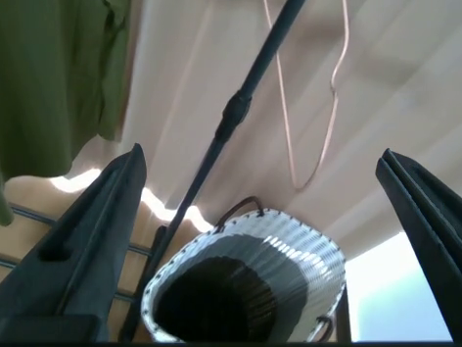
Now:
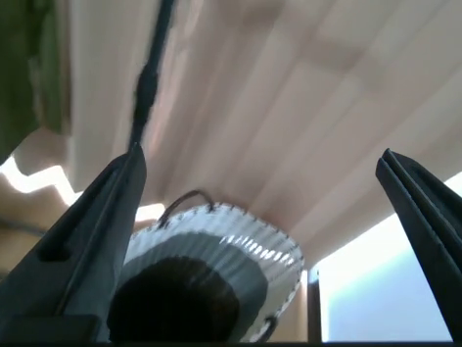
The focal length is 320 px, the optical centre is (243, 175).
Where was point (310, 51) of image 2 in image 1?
[363, 67]
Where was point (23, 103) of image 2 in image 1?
[88, 111]
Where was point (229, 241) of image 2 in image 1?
[271, 243]
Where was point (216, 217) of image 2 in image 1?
[263, 221]
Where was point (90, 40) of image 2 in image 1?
[154, 53]
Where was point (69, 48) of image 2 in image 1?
[133, 60]
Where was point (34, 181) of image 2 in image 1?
[79, 183]
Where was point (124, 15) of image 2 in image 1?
[192, 31]
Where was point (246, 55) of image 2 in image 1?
[301, 70]
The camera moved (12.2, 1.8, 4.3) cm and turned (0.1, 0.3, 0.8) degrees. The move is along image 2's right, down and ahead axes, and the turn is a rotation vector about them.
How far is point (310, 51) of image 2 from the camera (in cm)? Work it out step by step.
Same point in image 1: (363, 67)
Lens distortion: small
Corrected for the turn = (363, 67) rotated by (-0.1, -0.3, -0.8) degrees = (360, 66)
Parallax in x = 360 − 310 = 50 px
Pixels from centre = 360 − 243 = 117 px
Depth = (focal length × move right − pixels from centre × move ahead) / parallax = (320 × 12.2 − 117 × 4.3) / 50 = (3904 − 503.1) / 50 = 3400.9 / 50 = 68.0 cm
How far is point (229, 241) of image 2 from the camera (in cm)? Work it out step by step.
Same point in image 1: (271, 243)
Lens distortion: small
Corrected for the turn = (271, 243) rotated by (-0.1, -0.3, -0.8) degrees = (270, 243)
Parallax in x = 270 − 229 = 41 px
Pixels from centre = 270 − 243 = 27 px
Depth = (focal length × move right − pixels from centre × move ahead) / parallax = (320 × 12.2 − 27 × 4.3) / 41 = (3904 − 116.1) / 41 = 3787.9 / 41 = 92.4 cm
